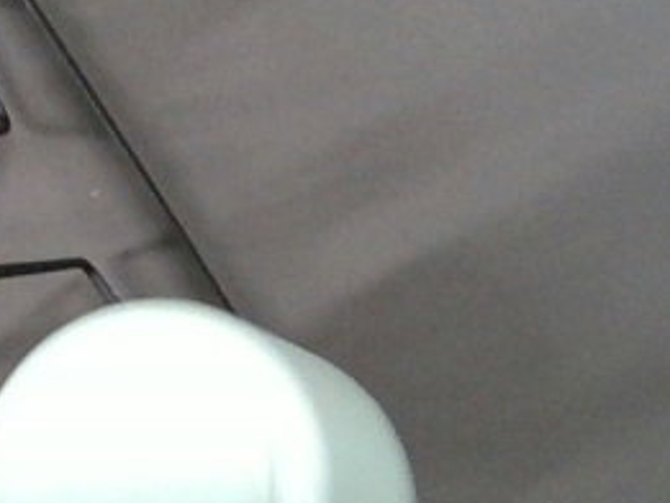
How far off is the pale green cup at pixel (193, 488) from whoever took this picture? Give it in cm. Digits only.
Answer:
13.6
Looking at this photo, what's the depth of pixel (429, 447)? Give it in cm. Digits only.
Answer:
31.2
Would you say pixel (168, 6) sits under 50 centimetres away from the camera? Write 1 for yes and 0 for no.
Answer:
1
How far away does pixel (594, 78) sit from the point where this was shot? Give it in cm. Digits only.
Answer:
30.2
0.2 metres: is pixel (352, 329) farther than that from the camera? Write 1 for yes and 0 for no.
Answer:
1
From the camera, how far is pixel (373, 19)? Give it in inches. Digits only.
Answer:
11.5
